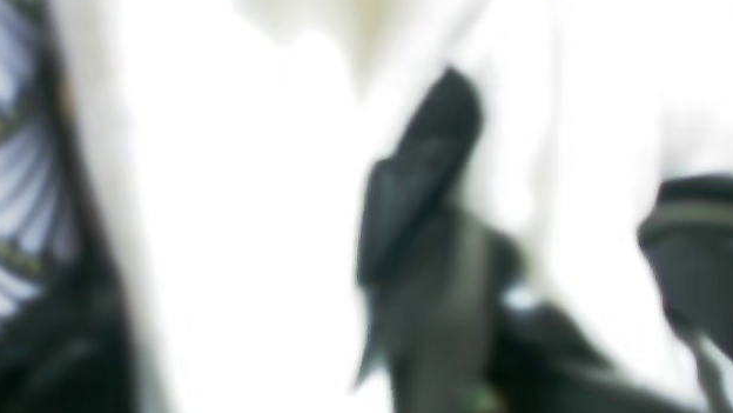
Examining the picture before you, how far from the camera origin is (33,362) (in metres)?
0.073

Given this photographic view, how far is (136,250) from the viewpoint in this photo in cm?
8.7

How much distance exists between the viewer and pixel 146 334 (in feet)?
0.282

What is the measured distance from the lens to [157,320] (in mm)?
86

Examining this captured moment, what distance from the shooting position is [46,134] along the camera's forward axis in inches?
3.35

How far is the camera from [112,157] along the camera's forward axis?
0.086 metres

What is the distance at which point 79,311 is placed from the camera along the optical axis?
8.3cm

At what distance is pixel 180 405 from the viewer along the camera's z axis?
86 millimetres

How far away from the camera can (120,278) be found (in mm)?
86

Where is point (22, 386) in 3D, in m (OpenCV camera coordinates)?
(-0.040, 0.021, 0.068)
